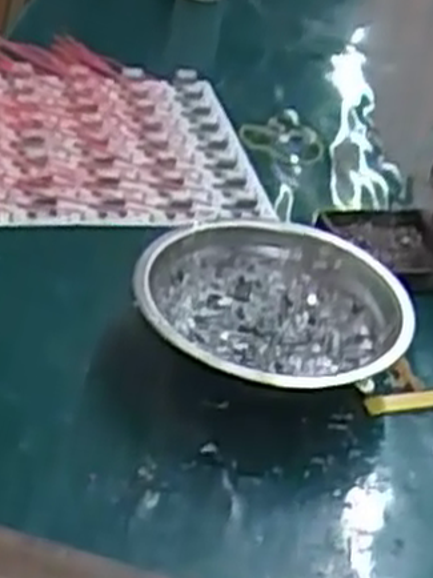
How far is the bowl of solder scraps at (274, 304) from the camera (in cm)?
49.1
